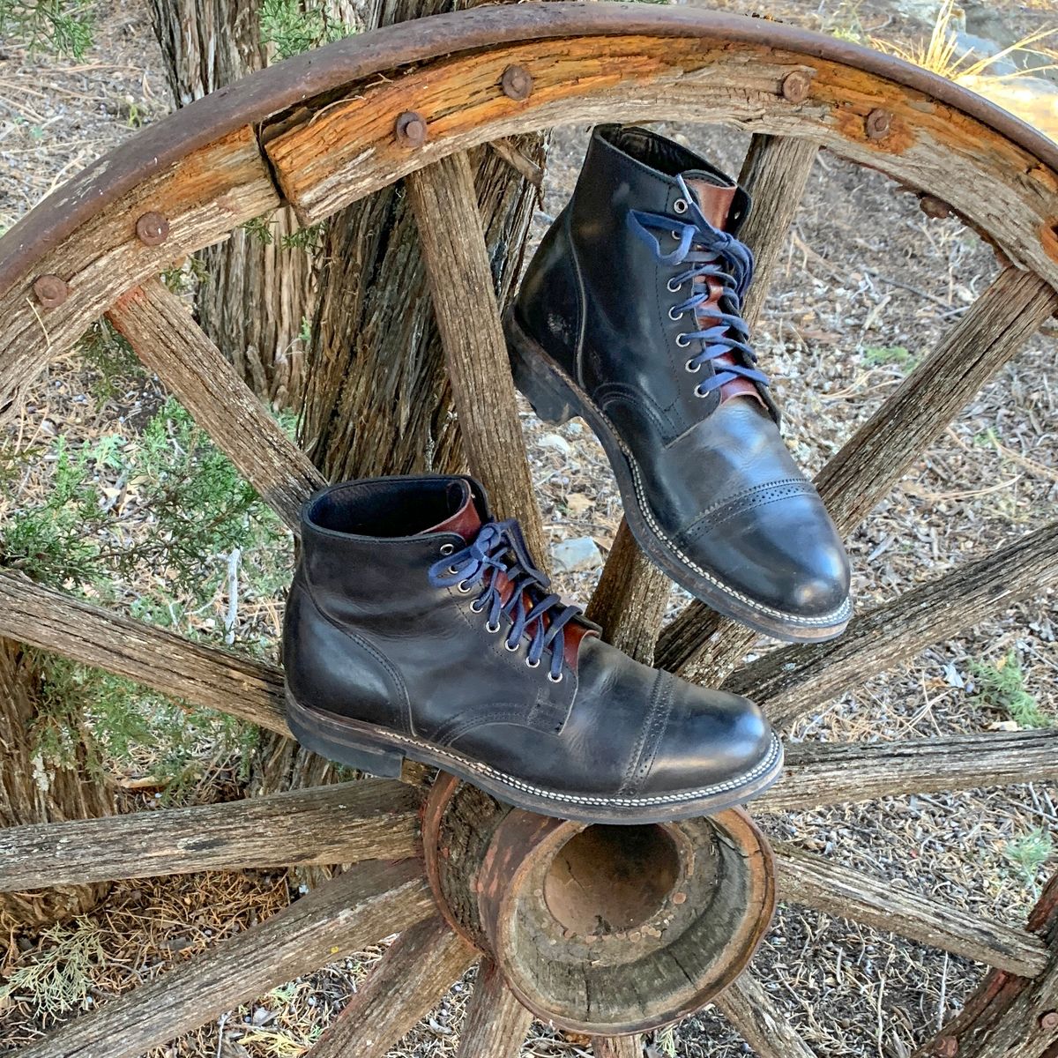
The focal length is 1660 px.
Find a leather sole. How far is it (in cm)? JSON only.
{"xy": [507, 787], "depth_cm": 101.7}
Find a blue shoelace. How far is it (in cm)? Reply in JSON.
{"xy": [715, 265], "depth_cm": 100.4}
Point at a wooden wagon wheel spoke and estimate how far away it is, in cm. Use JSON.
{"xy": [765, 234], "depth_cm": 107.9}
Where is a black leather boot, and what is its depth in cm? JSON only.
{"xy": [675, 383], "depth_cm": 100.5}
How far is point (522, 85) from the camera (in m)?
0.943
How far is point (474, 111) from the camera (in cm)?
94.5
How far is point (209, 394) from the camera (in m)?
1.003
